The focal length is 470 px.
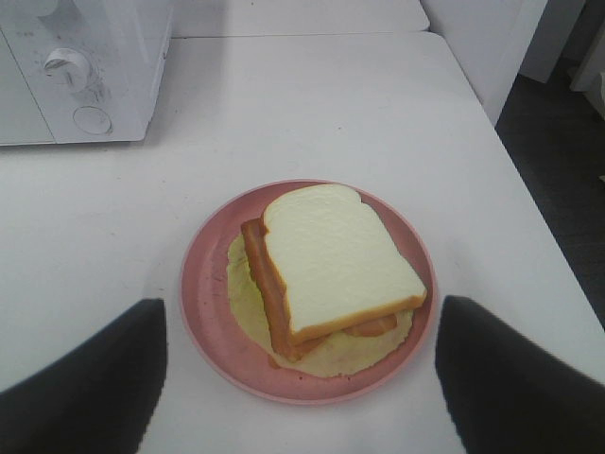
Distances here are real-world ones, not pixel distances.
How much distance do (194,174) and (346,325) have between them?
250 millimetres

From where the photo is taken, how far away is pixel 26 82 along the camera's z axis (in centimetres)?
45.2

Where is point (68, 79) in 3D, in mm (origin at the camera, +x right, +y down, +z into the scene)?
(-213, -117, 433)

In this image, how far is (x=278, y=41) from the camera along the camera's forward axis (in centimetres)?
69.0

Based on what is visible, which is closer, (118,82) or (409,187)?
(118,82)

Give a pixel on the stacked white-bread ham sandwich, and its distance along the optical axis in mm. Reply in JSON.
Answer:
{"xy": [326, 269], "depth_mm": 367}

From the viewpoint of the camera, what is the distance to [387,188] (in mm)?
496

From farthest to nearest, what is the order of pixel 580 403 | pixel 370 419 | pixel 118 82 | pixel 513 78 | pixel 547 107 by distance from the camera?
pixel 547 107 > pixel 513 78 > pixel 118 82 > pixel 370 419 > pixel 580 403

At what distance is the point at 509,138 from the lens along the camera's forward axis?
1.739 metres

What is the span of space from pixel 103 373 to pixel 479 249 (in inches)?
16.36

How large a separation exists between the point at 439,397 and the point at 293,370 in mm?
110

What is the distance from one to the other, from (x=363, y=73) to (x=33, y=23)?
38.9 centimetres

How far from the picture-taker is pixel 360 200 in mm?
418

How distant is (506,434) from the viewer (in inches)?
3.47

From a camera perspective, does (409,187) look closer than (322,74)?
Yes

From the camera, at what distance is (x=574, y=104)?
74.25 inches

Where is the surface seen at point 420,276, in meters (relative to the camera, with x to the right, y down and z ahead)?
(0.098, 0.057, 0.395)

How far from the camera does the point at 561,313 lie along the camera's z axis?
0.404 meters
